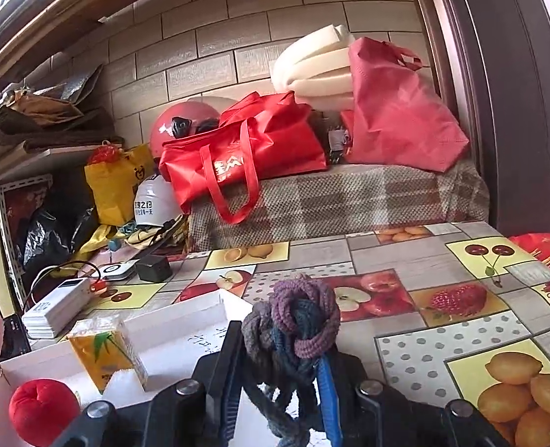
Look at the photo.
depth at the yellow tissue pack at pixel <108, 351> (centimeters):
21
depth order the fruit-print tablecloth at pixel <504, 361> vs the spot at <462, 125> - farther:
spot at <462, 125>
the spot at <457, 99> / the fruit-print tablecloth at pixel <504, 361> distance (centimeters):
71
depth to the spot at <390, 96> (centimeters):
61
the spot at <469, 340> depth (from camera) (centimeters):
23
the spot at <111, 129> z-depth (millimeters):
1076
